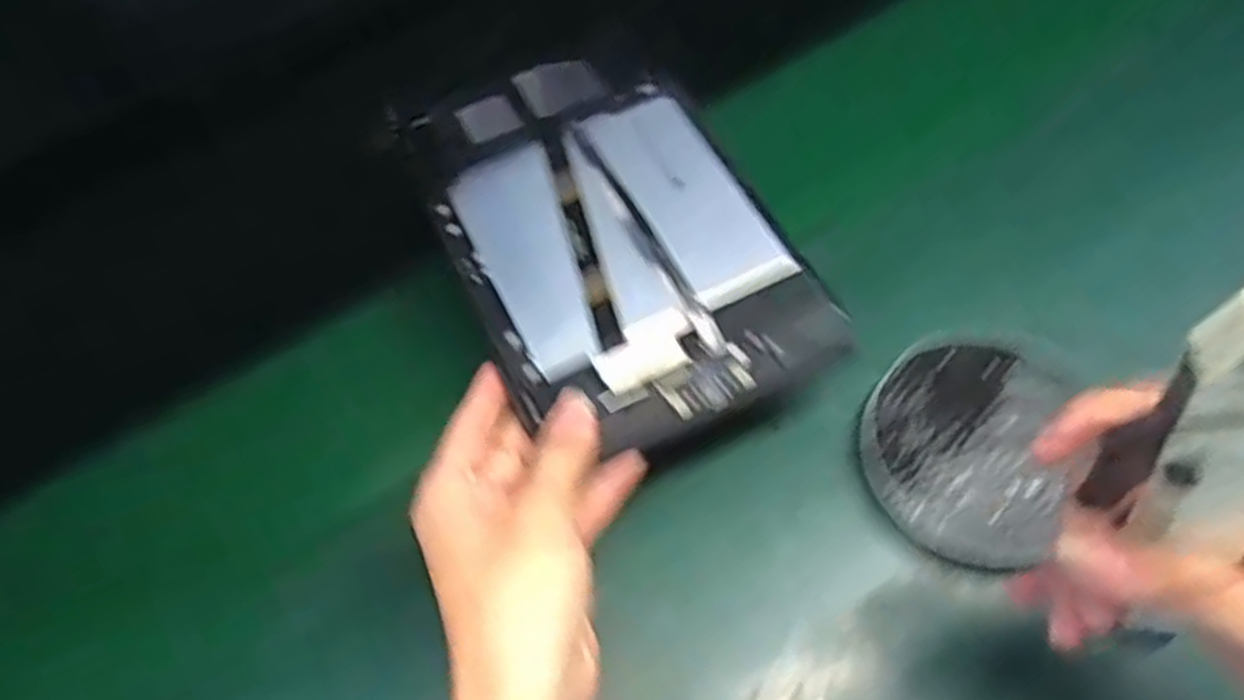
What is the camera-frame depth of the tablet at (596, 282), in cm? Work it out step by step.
Edge pixels: (537, 64), (702, 430)
Real size parallel to the image plane ≈ 20.0 cm
Apparent size = sqrt((702 - 537)^2 + (430 - 64)^2) = 401 px
Focal length ≈ 900 px
Distance from the camera = focal length * real size / apparent size = 900 * 20.0 / 401 = 44.9 cm
